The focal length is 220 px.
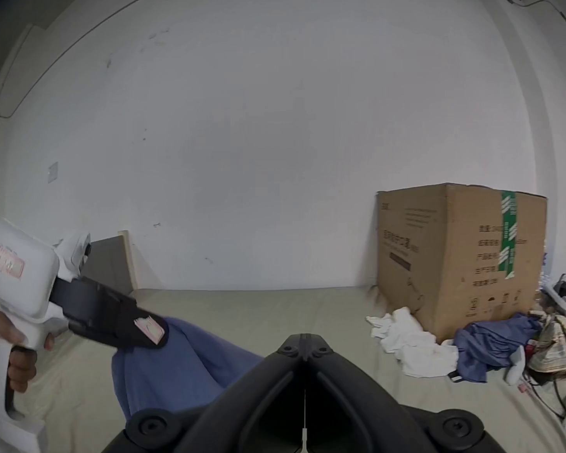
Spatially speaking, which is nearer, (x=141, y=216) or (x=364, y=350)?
(x=364, y=350)

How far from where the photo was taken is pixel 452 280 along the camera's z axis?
0.474 m

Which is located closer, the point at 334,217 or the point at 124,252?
the point at 334,217

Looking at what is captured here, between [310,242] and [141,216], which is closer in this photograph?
[310,242]

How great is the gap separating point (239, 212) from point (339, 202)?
1.699 ft

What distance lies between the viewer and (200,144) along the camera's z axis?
3.725 feet

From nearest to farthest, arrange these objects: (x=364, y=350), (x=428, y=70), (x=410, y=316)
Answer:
(x=364, y=350) → (x=410, y=316) → (x=428, y=70)

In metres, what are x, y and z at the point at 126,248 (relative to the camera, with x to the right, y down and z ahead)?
(-1.021, 0.118, 1.207)

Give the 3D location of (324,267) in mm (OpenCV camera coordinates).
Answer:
(218, 214, 1132)

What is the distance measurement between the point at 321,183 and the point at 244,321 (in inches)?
29.20

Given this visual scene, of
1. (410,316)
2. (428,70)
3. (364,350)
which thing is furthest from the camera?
(428,70)

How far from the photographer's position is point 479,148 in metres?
0.952

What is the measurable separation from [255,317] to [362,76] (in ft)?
4.378

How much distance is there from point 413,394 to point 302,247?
0.857 metres

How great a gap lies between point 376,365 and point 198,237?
1.058 meters

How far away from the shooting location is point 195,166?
115.0 cm

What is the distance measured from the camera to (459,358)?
37.4 centimetres

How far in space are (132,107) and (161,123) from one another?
1.131ft

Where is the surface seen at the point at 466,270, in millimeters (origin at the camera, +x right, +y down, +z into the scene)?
(512, 114, 463)

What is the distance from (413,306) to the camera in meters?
0.634

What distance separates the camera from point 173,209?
1188mm

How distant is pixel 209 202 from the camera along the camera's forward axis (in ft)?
3.809

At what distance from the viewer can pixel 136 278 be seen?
49.57 inches
